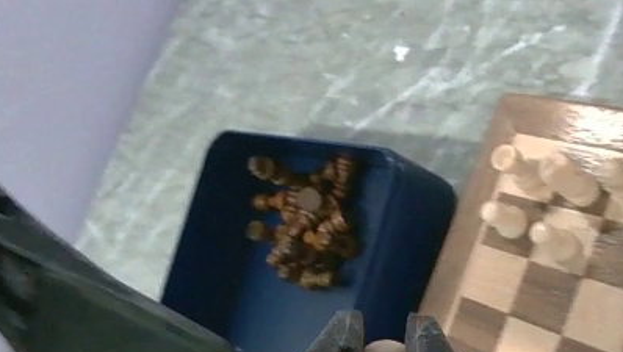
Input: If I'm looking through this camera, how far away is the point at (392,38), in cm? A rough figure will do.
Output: approx. 49 cm
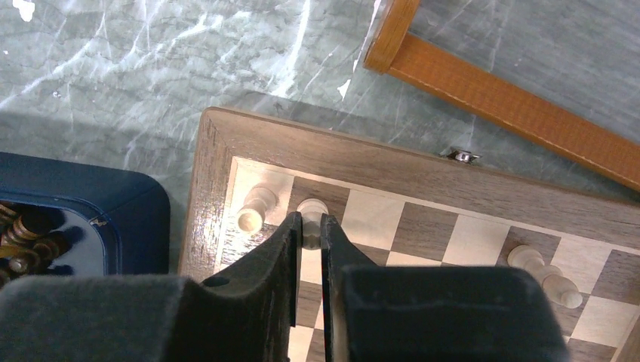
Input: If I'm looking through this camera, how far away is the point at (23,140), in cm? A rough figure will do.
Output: approx. 20 cm
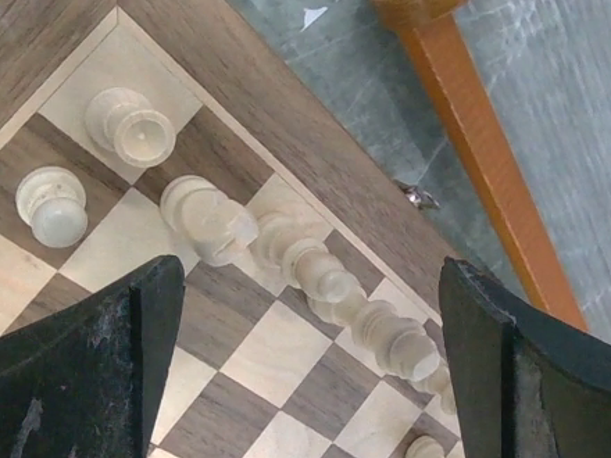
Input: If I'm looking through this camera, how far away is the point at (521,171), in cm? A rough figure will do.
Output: approx. 26 cm
